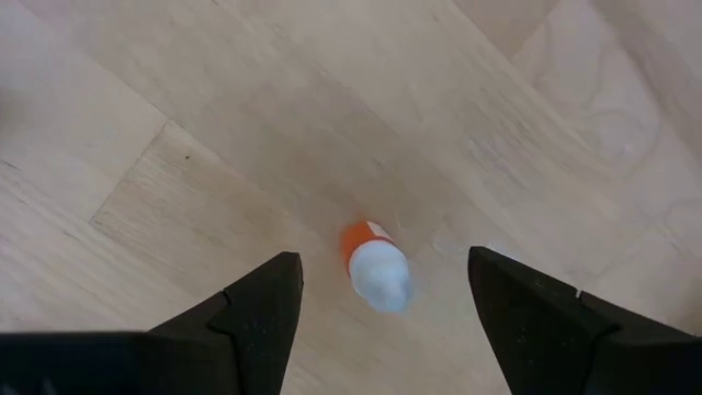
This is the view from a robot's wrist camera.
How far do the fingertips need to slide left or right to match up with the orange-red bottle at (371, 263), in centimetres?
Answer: 0.5 centimeters to the left
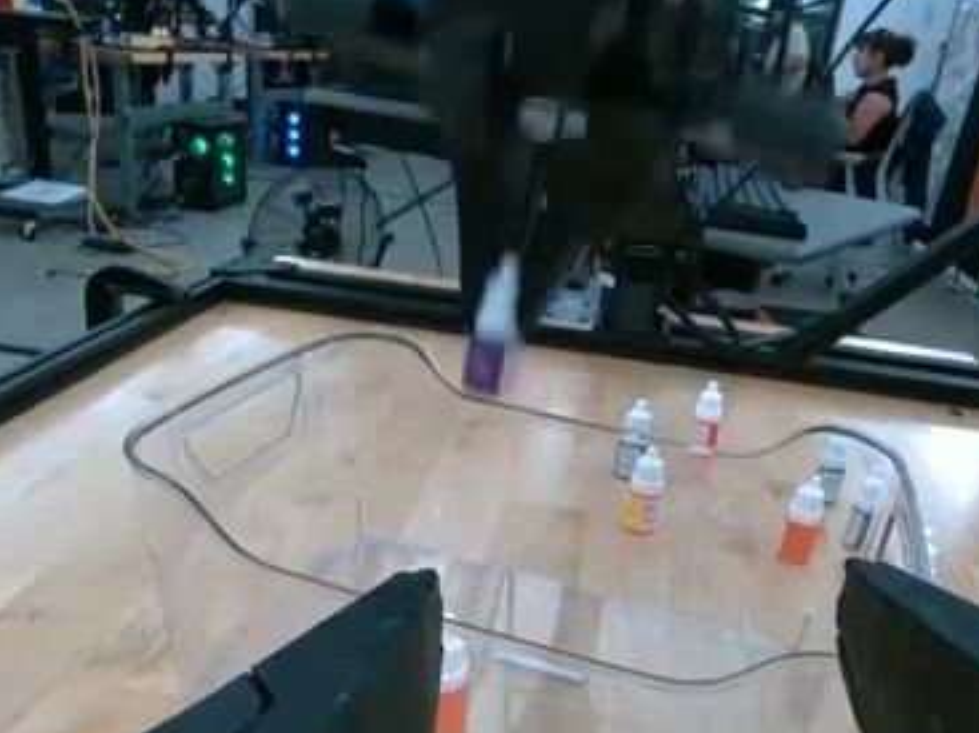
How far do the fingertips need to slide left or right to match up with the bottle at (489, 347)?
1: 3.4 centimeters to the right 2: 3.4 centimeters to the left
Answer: 2
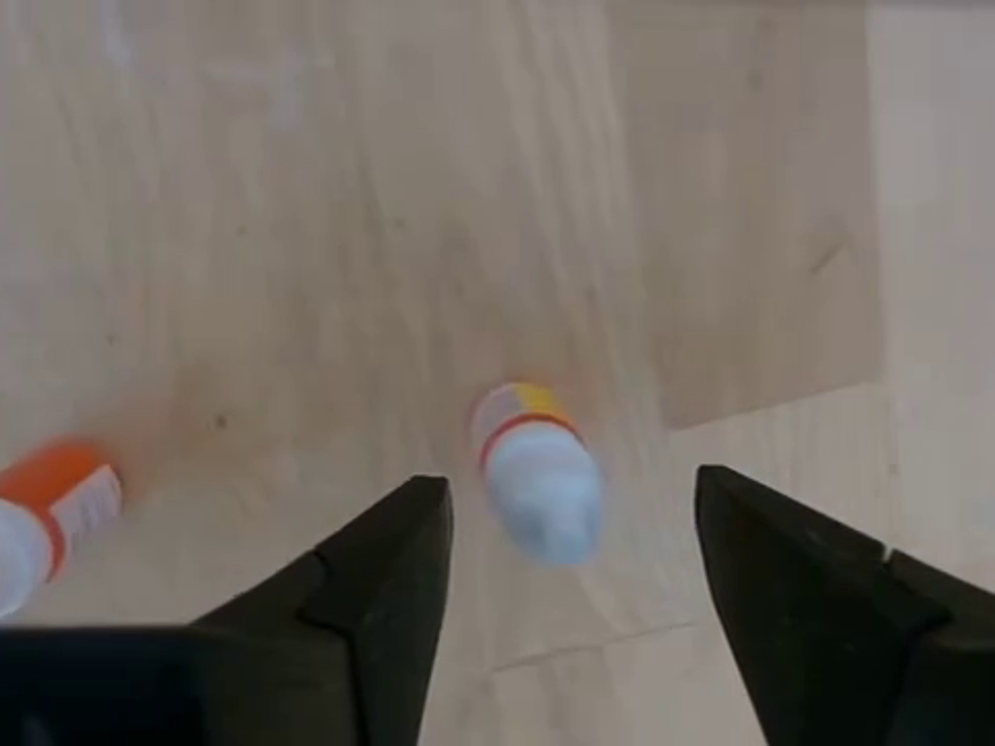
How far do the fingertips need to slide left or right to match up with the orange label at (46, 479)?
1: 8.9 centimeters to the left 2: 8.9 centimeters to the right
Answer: 1
